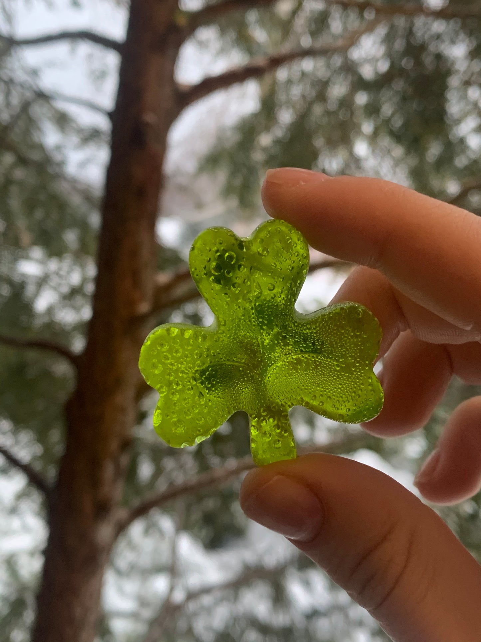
* **point (202, 246) depth value:** 123 mm
* **lens-to-translucent green clover charm distance:** 127 mm
* **3D distance between point (202, 246) and the translucent green clover charm at (260, 347):** 21 mm
* **sensor-to-point (265, 380) distance:** 129 mm
* **point (417, 222) camera distance:** 121 mm
* **direct distance point (297, 474)–point (417, 222):** 48 mm
